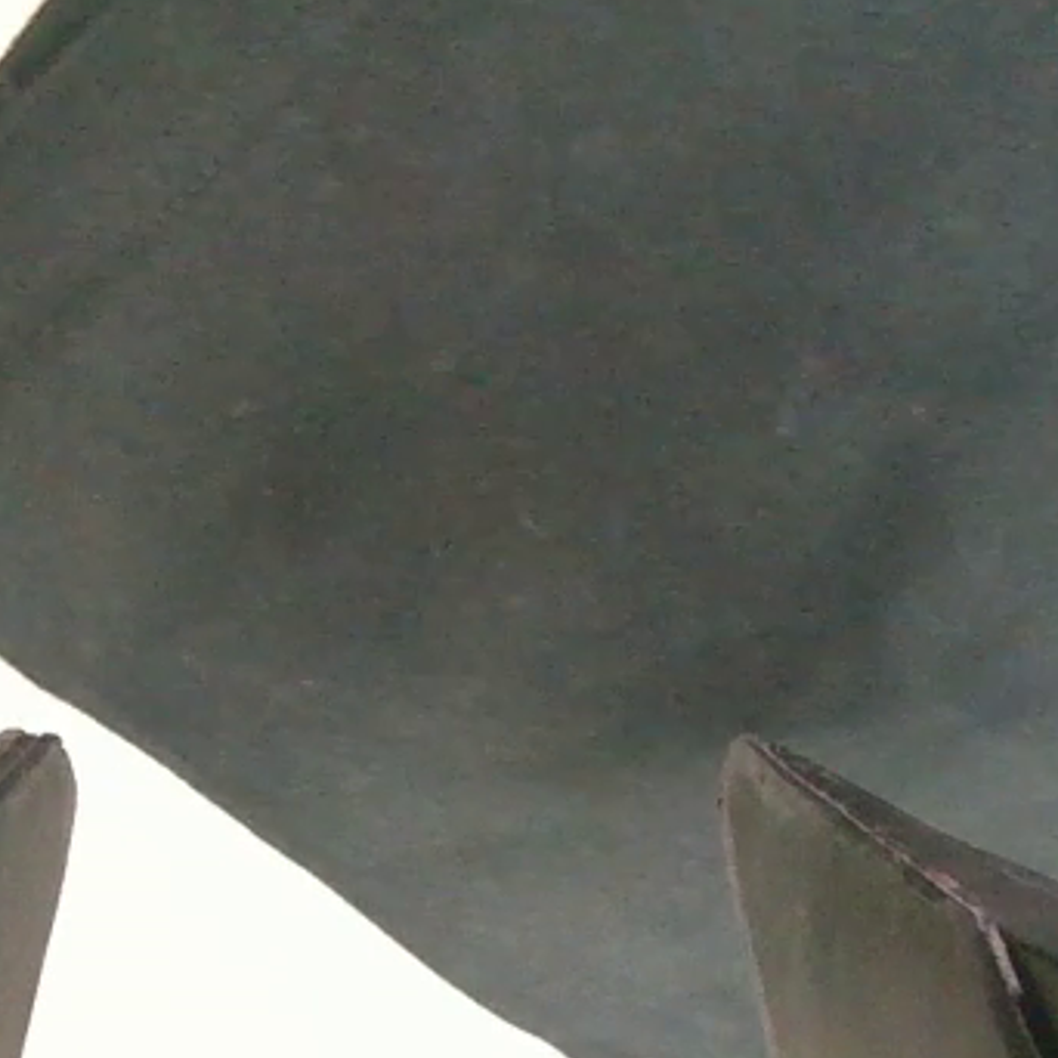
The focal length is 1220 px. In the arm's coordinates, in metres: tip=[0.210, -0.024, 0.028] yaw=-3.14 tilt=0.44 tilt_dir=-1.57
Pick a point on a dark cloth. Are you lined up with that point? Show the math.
Dark cloth: pixel (474, 348)
Going straight down, the gripper lands at: (394, 699)
Offset right in the picture ≈ 0.009 m
Offset up in the picture ≈ 0.048 m
Picture right, in the arm's axes = (cos(yaw), sin(yaw)) = (cos(-3.14), sin(-3.14)) = (-1.000, -0.002)
Picture up, in the arm's axes = (-sin(yaw), cos(yaw)) = (0.002, -1.000)
Move = offset right × picture right + offset up × picture up = 0.009 × (-1.000, -0.002) + 0.048 × (0.002, -1.000) = (-0.009, -0.048) m
Target = tip + move = (0.210, -0.024) + (-0.009, -0.048) = (0.201, -0.072) m
Length of the move = √((-0.009)² + (-0.048)²) = 0.049 m
Lined up (within 0.02 m)? 0.049 ≥ 0.02, so no
